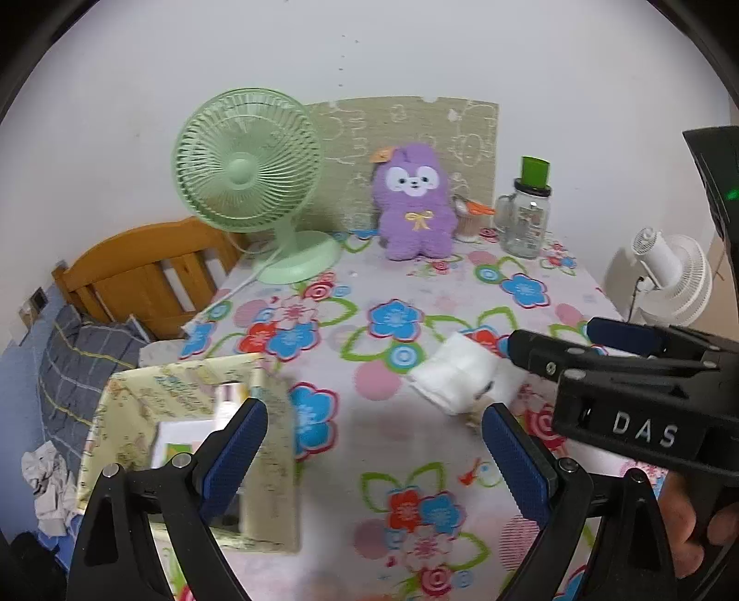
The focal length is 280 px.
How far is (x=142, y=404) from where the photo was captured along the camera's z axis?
0.232 meters

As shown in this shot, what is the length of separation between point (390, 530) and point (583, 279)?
502 millimetres

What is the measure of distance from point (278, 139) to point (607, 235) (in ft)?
2.649

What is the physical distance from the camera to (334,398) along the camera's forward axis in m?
0.295

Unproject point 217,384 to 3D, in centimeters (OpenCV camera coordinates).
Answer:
(-14.1, 5.6, 22.6)

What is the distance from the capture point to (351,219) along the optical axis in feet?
1.894

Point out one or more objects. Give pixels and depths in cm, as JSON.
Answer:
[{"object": "patterned box", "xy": [185, 413], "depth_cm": 24.6}]

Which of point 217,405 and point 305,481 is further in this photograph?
point 305,481

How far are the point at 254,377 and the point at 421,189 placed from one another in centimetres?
39.2

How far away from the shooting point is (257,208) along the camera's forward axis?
33.6 cm

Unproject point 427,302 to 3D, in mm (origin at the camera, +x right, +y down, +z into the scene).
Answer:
(78, -30, 397)

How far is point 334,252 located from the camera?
1.651ft

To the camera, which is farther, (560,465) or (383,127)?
(383,127)

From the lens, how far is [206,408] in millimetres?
245

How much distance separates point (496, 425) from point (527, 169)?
1.500ft

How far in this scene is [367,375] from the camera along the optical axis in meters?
0.313

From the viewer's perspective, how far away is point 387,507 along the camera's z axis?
0.206 metres

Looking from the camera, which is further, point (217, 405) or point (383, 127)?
point (383, 127)
